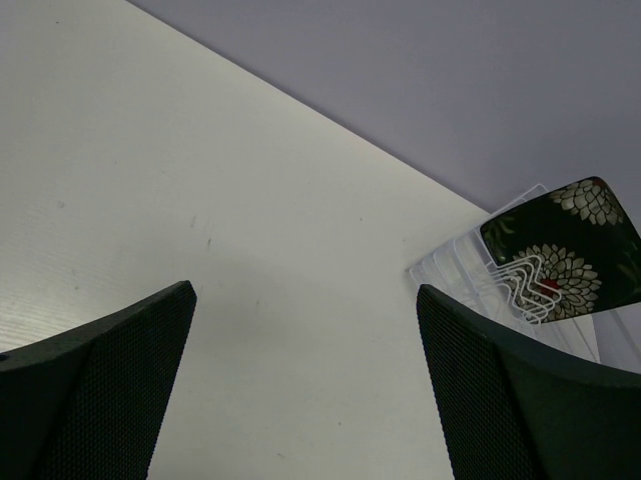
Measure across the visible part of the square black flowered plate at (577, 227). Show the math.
Actual size ≈ 19.4 cm
Opposite edges: (543, 195), (591, 312)
Apparent size = √((591 - 543)² + (312 - 195)²) = 126 px
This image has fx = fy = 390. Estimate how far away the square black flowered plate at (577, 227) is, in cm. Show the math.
Distance = focal length · actual size / apparent size = 390 · 19.4 / 126 = 60.0 cm
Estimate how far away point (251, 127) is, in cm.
51.7
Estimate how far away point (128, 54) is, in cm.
45.9
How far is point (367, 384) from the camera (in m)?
0.473
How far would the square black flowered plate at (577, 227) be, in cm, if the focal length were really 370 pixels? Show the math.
Distance = focal length · actual size / apparent size = 370 · 19.4 / 126 = 57.0 cm
